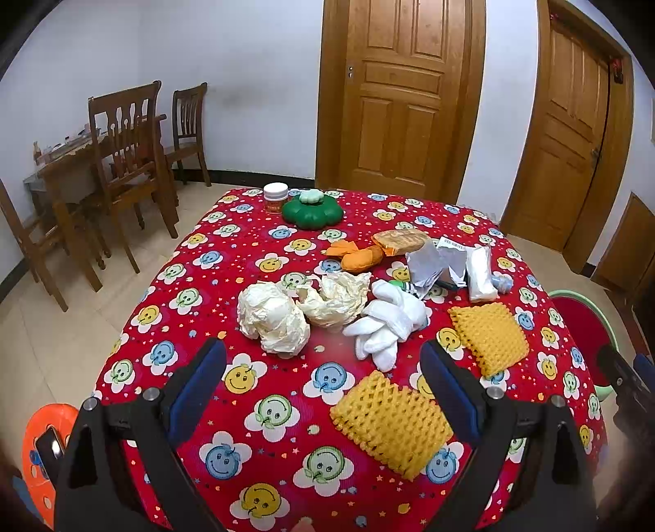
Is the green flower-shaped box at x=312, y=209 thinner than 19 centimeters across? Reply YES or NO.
YES

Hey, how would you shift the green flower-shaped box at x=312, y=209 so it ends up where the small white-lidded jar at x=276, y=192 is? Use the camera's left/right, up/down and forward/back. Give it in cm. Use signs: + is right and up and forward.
(-5.9, 3.3, 1.4)

